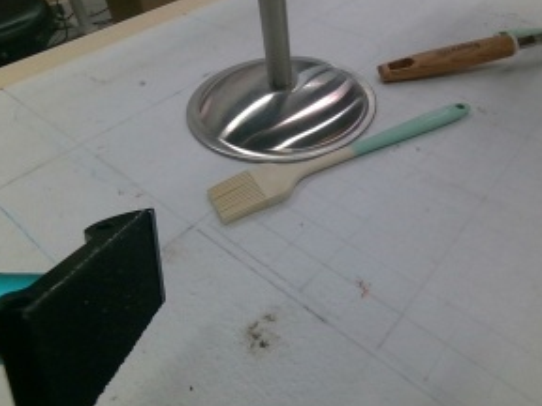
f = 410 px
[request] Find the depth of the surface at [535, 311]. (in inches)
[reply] approx. 7 inches
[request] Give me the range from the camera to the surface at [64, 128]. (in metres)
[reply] approx. 0.33 metres
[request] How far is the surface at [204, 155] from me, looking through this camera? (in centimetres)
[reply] approx. 29 centimetres
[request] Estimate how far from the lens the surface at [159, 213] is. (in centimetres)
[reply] approx. 26 centimetres
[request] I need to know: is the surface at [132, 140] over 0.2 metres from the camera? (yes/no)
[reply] yes
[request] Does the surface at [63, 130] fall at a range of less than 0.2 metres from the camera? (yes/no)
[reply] no
